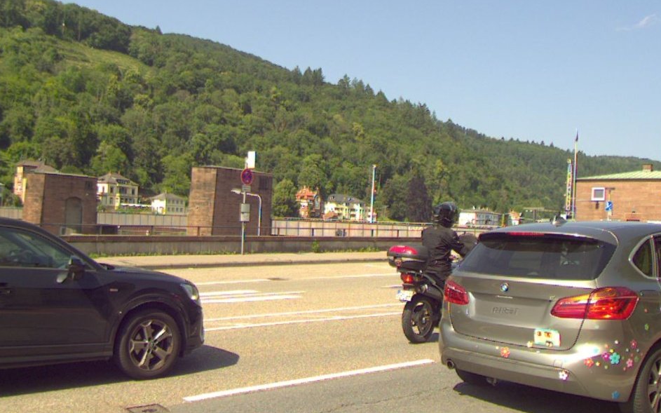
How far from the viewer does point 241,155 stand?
25788 mm

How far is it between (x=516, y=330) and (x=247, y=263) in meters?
17.4

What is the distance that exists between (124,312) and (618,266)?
4.20 m

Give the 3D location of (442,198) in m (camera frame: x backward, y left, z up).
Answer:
(-9.39, -1.46, 0.10)

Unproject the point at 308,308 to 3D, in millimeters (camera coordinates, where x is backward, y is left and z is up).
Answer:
(-11469, 396, -1644)

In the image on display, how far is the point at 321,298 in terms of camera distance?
43.3 ft

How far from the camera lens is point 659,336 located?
19.3 feet

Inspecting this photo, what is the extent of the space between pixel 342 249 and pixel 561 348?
75.1 feet

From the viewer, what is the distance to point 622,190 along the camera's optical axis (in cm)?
7262

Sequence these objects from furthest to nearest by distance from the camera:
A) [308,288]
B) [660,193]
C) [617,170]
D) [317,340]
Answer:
[617,170]
[660,193]
[308,288]
[317,340]

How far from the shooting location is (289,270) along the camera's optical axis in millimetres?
20905

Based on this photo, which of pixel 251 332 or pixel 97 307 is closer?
pixel 97 307

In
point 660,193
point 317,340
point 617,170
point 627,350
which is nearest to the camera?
point 627,350

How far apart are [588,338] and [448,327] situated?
115 centimetres

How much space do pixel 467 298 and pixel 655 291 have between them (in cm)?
140

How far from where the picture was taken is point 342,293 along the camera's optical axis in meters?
14.5

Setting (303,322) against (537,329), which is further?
(303,322)

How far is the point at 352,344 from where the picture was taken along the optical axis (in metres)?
8.42

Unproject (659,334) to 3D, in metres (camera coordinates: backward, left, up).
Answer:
(-5.89, -2.64, -1.00)

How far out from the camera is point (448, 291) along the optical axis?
6299mm

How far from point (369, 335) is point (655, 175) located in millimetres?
69092

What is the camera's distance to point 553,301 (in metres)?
5.47

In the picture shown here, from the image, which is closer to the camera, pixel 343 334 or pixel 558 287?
pixel 558 287
